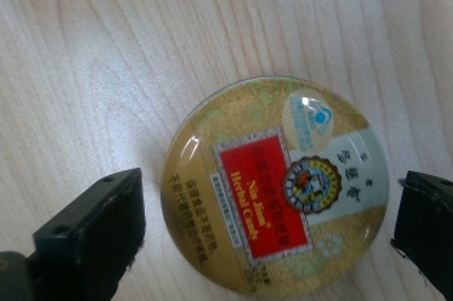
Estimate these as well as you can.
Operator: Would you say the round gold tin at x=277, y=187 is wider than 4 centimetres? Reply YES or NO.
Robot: YES
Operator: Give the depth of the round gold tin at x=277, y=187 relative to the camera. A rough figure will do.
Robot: ~9 centimetres
